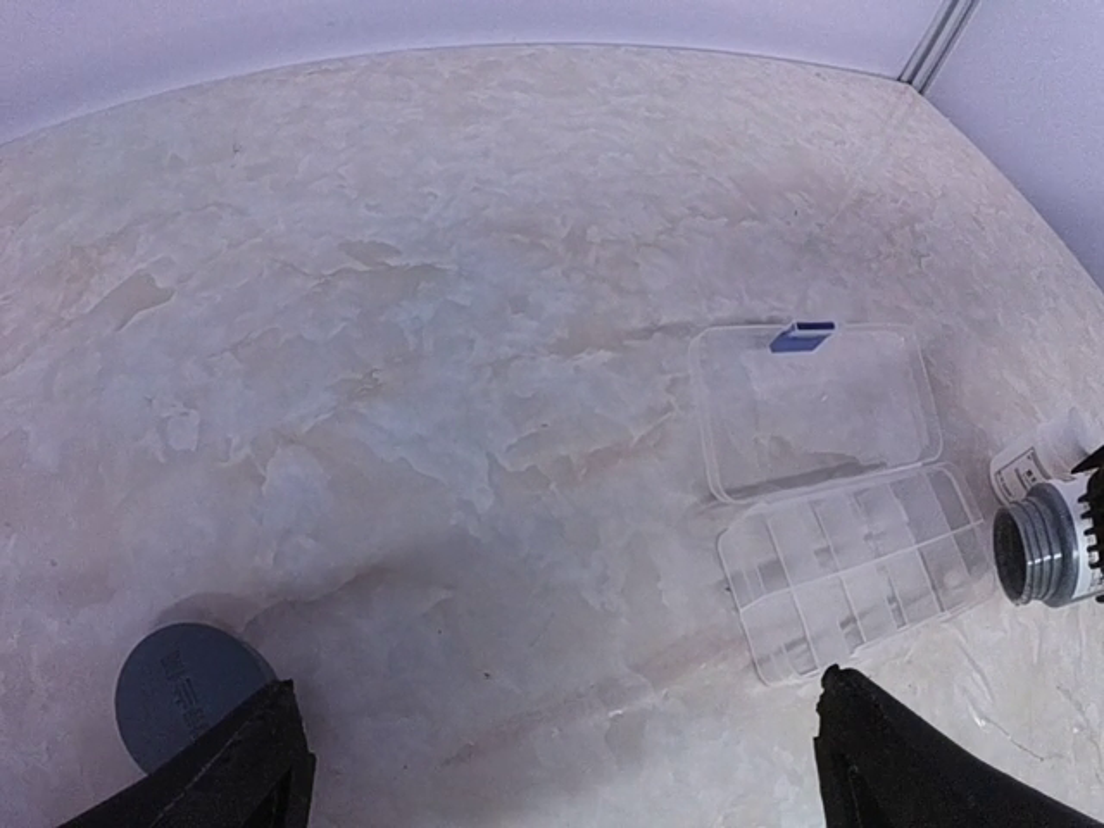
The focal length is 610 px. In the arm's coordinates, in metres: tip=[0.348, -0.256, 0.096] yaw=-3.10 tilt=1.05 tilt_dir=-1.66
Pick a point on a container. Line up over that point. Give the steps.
Container: pixel (853, 542)
Spot straight below the gripper: (499, 740)
Error right in the picture ≈ 0.143 m
Error up in the picture ≈ 0.069 m
Picture right, in the arm's axes = (cos(yaw), sin(yaw)) = (cos(-3.10), sin(-3.10)) = (-0.999, -0.042)
Picture up, in the arm's axes = (-sin(yaw), cos(yaw)) = (0.042, -0.999)
Move = error right · picture right + error up · picture up = 0.143 · (-0.999, -0.042) + 0.069 · (0.042, -0.999) = (-0.140, -0.075) m
New position = tip + move = (0.348, -0.256) + (-0.140, -0.075) = (0.208, -0.331) m
Distance to move = √((-0.140)² + (-0.075)²) = 0.159 m
Lined up before moving (within 0.02 m)? 0.159 ≥ 0.02, so no
